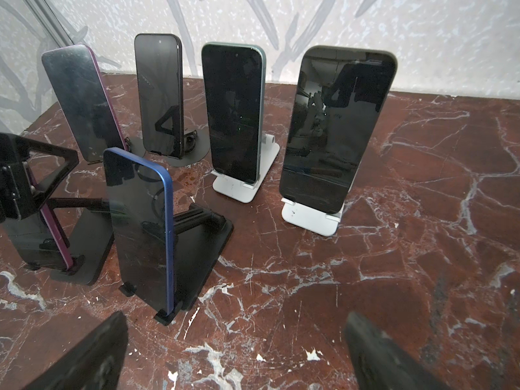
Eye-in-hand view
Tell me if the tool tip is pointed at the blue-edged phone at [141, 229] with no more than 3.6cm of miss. No
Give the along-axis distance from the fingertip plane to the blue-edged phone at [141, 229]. Roughly 9.2cm ahead of the tips.
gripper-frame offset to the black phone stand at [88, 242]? It's 21.2cm to the left, 10.8cm down and 19.1cm forward in the gripper's frame.
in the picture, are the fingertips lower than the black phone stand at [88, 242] Yes.
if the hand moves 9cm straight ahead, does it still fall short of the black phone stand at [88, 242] Yes
